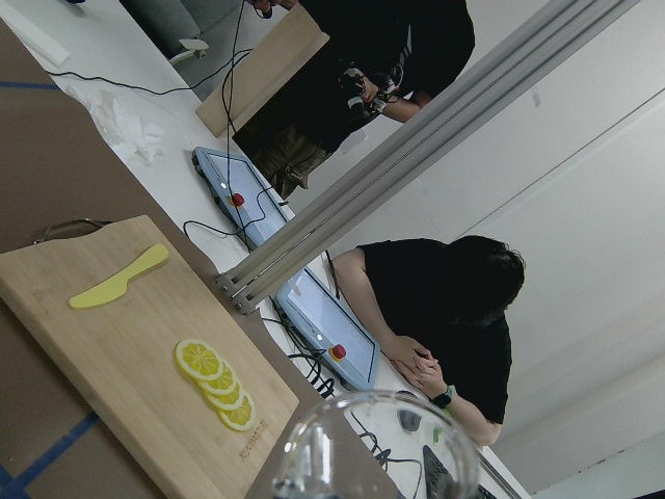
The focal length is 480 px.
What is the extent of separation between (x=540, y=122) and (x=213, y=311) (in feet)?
7.01

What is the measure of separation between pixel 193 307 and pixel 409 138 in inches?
13.39

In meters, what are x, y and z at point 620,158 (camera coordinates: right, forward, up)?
(1.359, 2.270, 0.423)

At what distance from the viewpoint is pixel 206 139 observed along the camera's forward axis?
1.25m

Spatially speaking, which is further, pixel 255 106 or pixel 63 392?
pixel 255 106

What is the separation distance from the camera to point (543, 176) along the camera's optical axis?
2365 mm

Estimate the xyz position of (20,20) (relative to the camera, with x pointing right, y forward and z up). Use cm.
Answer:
(-59.7, 90.9, 43.4)

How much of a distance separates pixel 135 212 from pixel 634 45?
235.2cm

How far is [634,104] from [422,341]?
5.537ft

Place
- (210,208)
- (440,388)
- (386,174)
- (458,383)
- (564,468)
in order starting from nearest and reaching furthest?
(386,174) < (210,208) < (440,388) < (458,383) < (564,468)

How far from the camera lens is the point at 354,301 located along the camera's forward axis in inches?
50.05

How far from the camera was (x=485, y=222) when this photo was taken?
2483 mm

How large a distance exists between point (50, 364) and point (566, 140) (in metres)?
2.39

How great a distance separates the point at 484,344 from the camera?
1.36m

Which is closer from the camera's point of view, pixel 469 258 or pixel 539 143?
pixel 469 258

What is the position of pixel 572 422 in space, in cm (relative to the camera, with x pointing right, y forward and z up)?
(112.3, 226.0, -82.4)

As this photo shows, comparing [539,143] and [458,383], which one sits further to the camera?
[539,143]

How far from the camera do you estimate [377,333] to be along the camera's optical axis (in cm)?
126.4

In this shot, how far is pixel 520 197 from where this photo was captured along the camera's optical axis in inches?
94.95

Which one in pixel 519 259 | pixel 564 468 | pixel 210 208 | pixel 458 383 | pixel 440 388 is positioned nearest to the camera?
pixel 210 208

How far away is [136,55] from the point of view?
1231 mm

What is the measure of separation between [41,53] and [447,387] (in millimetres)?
1225

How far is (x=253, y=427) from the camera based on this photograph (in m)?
0.55
